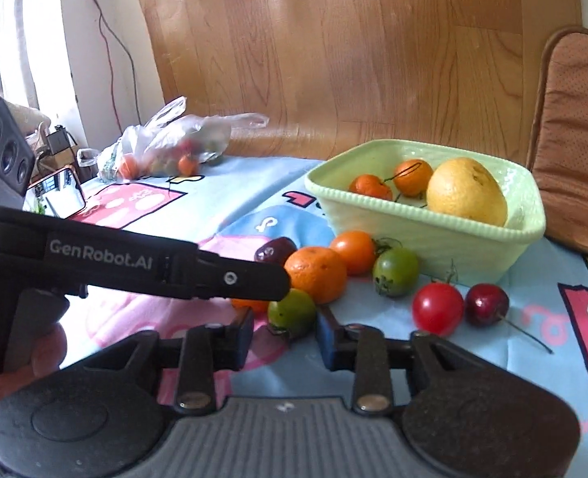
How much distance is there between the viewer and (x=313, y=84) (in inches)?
15.97

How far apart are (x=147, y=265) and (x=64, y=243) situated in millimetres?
27

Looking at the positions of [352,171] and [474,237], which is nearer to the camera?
[474,237]

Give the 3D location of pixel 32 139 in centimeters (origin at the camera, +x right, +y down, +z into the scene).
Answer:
(-69.1, -26.9, 54.7)

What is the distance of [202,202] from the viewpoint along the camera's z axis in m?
0.325

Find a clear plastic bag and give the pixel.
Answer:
(177, 143)

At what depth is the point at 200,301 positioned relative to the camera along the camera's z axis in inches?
7.46

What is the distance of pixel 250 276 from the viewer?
12.7 centimetres

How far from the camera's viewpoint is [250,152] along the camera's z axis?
0.476 metres

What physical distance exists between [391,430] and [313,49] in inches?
17.48

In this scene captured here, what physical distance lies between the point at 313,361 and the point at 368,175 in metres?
0.162

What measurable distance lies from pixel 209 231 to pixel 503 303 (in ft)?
0.768

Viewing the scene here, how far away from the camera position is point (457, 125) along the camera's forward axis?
1.096 feet

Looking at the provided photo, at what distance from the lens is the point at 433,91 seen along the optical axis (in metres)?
0.325

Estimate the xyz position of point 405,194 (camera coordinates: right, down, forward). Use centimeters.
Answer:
(10.9, -4.4, 28.3)

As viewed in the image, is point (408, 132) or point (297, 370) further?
point (408, 132)

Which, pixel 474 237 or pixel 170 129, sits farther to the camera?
pixel 170 129

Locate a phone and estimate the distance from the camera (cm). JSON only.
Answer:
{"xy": [61, 192], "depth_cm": 33.9}

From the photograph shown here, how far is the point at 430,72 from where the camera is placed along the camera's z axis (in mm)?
312
